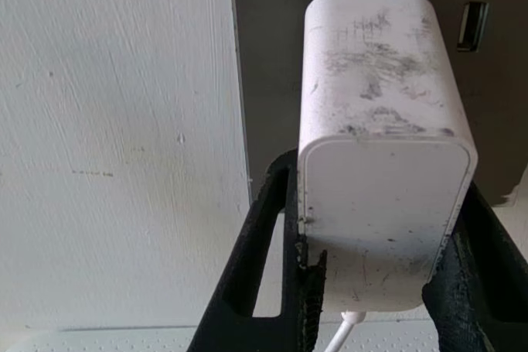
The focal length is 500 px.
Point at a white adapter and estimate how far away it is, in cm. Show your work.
Pixel: (387, 158)
Edge pixels: (298, 152), (475, 152)
Apparent span = 475 - 298 = 177 px
Actual span ~ 3.0 cm
Depth = focal length * actual span / apparent span = 500 * 3.0 / 177 = 8.5 cm
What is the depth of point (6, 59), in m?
0.14
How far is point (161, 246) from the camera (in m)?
0.18
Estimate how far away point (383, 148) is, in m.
0.08
